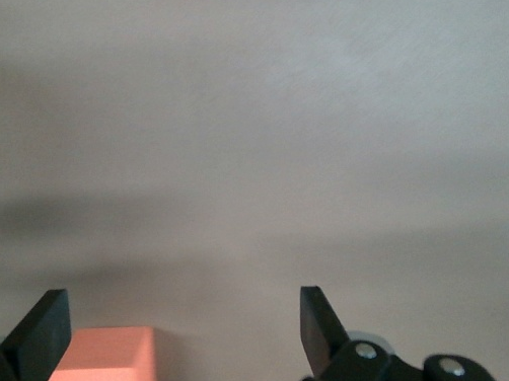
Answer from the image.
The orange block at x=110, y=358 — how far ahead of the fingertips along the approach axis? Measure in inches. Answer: 3.9 inches or so.
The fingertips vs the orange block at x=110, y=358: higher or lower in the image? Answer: In the image, the fingertips appear higher than the orange block at x=110, y=358.
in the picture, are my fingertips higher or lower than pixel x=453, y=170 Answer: In the picture, the fingertips appear lower than pixel x=453, y=170.
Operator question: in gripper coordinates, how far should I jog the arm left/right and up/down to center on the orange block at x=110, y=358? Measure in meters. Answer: Move 0.060 meters to the left and 0.099 meters down.
